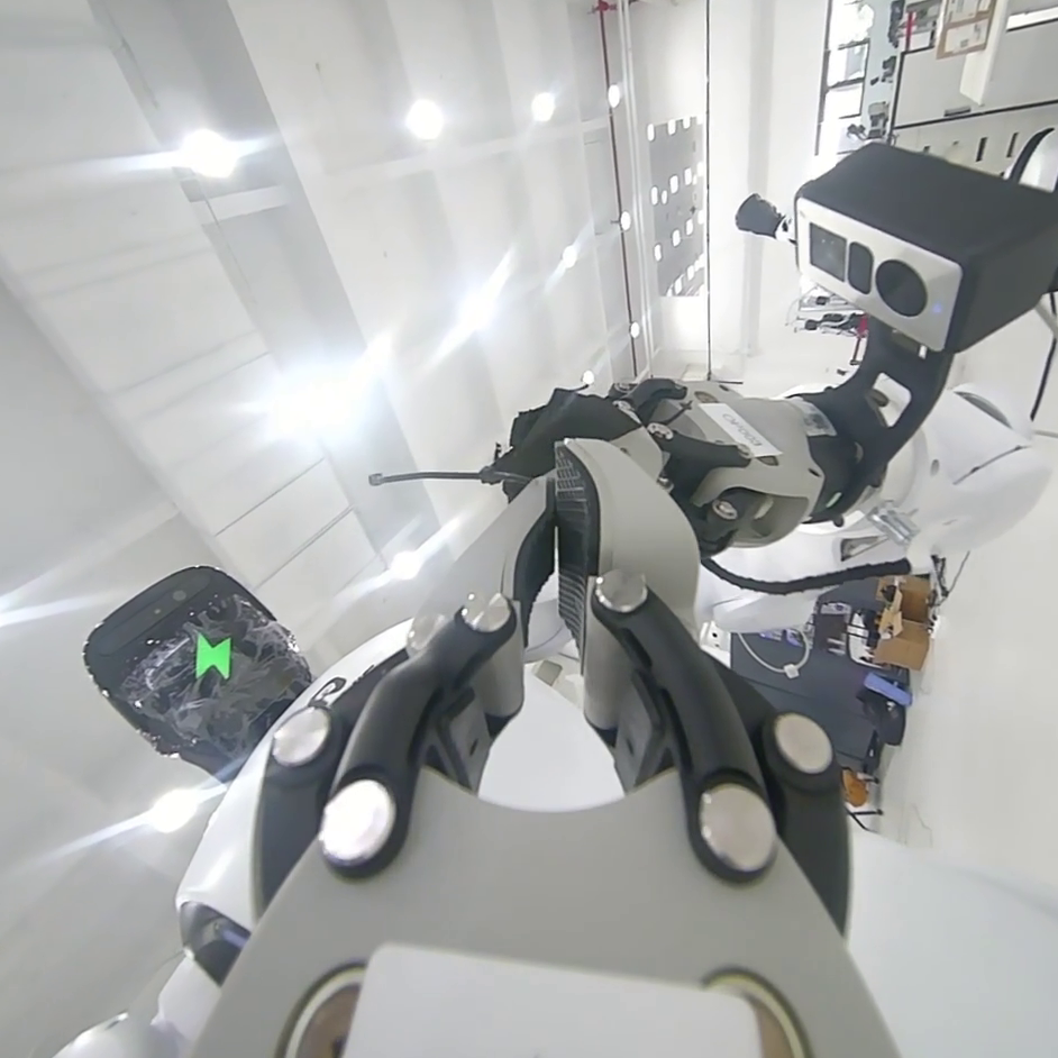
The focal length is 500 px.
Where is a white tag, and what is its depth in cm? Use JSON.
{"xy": [439, 1024], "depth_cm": 4.5}
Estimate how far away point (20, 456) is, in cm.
372.9
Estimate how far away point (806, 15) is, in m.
5.744
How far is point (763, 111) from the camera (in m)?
6.473
